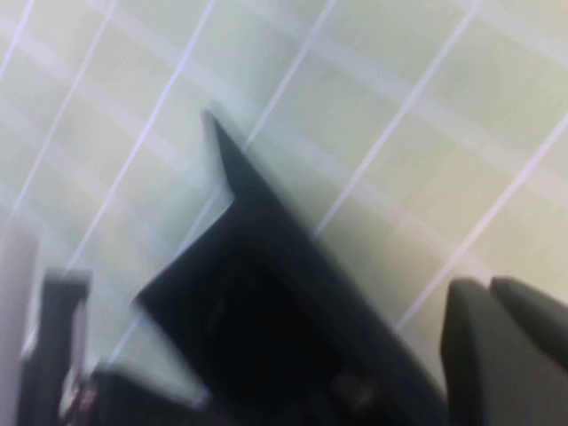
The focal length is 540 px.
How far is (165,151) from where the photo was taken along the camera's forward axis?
9.76 inches

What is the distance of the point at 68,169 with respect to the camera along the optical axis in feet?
0.89

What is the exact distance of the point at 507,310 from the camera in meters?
0.10

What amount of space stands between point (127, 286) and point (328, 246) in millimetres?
105

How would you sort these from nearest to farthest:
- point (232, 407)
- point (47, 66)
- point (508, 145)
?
point (508, 145) → point (232, 407) → point (47, 66)

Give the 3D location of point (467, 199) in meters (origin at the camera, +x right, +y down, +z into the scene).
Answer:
(0.068, -0.009, 0.198)

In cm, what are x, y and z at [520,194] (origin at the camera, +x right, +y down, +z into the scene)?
(8.4, -1.0, 19.1)

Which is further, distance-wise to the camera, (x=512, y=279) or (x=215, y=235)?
(x=215, y=235)

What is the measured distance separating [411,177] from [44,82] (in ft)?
0.63

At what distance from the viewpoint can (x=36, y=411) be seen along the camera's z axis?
18.9 centimetres

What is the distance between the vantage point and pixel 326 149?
0.714ft

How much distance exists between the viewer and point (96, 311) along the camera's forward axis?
26.9 cm

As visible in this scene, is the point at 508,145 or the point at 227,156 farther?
the point at 227,156

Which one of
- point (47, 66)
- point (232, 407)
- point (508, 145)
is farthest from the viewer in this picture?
point (47, 66)

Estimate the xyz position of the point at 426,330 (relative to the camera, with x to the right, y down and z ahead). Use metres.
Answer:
(0.055, 0.040, 0.206)

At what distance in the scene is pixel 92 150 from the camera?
265 mm

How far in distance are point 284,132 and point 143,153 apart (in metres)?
0.07

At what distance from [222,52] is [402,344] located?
0.469ft

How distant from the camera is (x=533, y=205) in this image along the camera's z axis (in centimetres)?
19.0

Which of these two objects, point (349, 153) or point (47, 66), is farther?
point (47, 66)

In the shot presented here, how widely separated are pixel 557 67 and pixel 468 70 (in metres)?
0.03

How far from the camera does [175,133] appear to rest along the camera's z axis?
0.804 ft

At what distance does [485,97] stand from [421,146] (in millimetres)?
28
